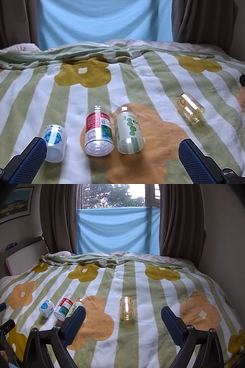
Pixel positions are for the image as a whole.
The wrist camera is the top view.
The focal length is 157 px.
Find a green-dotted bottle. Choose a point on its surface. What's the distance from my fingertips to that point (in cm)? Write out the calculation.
Where the fingertips would meet: at (113, 135), depth ≈ 13.1 cm
Green-dotted bottle: at (129, 133), depth ≈ 32.7 cm
Forward = object depth - fingertip depth = 32.7 - 13.1 = 19.6 cm
Right of the fingertips ≈ 3.4 cm
Down from the fingertips ≈ 4.8 cm
Total distance = √(forward² + right² + down²) = √(19.6² + 3.4² + 4.8²) = 20.5 cm
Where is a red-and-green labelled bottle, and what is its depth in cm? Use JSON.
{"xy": [98, 132], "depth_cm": 32.9}
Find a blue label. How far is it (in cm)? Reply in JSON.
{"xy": [55, 142], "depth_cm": 30.6}
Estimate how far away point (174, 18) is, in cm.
105.5
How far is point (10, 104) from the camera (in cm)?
47.0
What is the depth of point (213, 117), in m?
0.424
